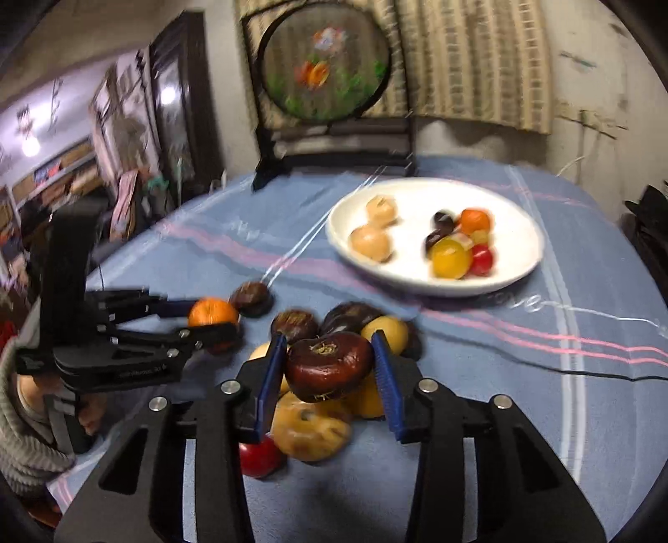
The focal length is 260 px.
What's the camera's distance to the dark brown fruit at pixel <329, 364>? Answer: 10.2 centimeters, roughly.
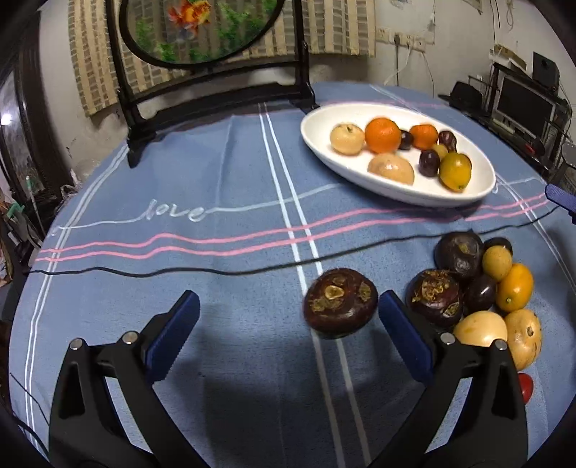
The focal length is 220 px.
What's the camera's distance to point <127, 87>? Answer: 26.6 centimeters, roughly.
